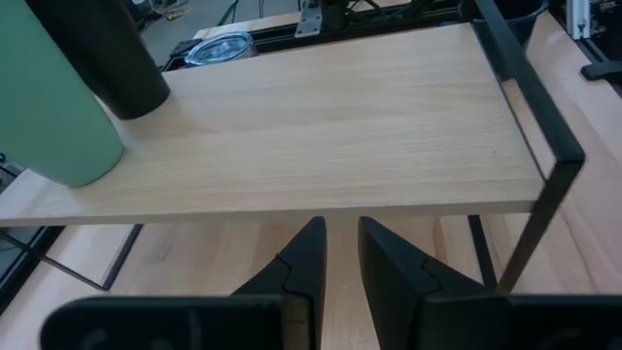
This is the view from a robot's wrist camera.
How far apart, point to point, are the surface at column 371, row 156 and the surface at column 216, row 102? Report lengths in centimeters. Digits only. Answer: 16.1
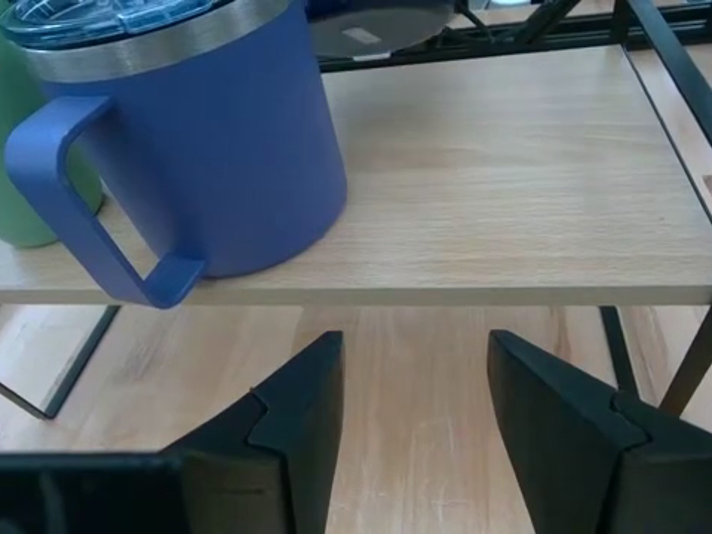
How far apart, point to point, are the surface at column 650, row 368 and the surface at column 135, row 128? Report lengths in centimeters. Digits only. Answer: 31.2
